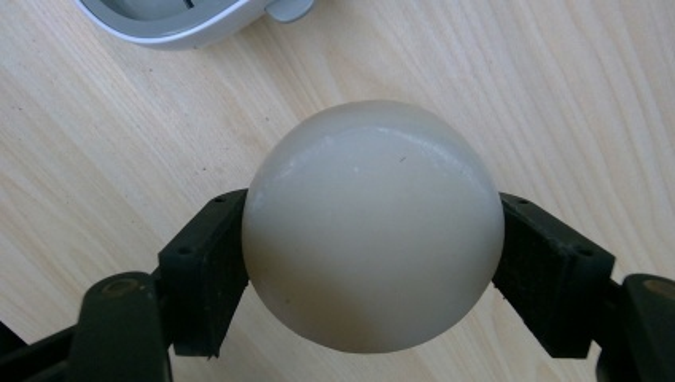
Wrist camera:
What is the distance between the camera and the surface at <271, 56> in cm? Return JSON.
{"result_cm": 17.1}
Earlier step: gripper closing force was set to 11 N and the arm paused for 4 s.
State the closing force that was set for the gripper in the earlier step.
11 N
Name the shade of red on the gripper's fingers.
They aren't red; they're black.
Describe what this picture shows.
A smooth off-white ball sits between two dark gripper fingers above a pale wood-grain surface, with part of a white and grey object at the top left.
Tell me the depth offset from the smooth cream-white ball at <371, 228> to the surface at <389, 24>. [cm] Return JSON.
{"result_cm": 9.4}
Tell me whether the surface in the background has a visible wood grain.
Yes, it does.
